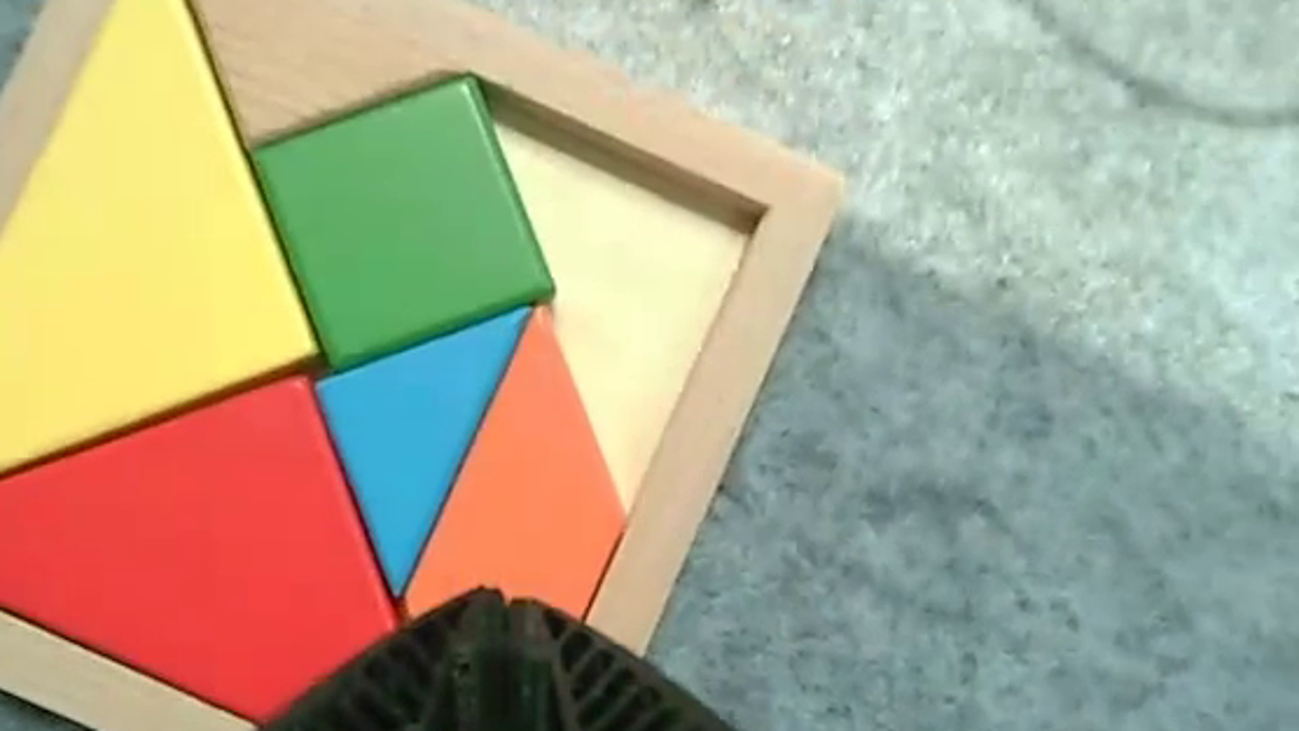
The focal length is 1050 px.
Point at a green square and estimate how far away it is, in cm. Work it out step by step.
Pixel: (400, 211)
Edge pixels: (360, 110), (442, 333)
Apparent span = sqrt((442 - 360)^2 + (333 - 110)^2) = 238 px
Actual span ≈ 3.6 cm
Depth = focal length * actual span / apparent span = 1050 * 3.6 / 238 = 15.9 cm
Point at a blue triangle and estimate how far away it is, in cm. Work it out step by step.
Pixel: (414, 433)
Edge pixels: (316, 385), (466, 454)
Apparent span = sqrt((466 - 316)^2 + (454 - 385)^2) = 165 px
Actual span ≈ 2.4 cm
Depth = focal length * actual span / apparent span = 1050 * 2.4 / 165 = 15.3 cm
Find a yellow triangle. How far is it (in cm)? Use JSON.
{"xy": [110, 258], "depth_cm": 15.5}
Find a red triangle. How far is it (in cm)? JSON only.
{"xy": [157, 547], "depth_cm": 15.3}
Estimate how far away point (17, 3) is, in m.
0.166
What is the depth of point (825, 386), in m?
0.168
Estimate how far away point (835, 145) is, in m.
0.170
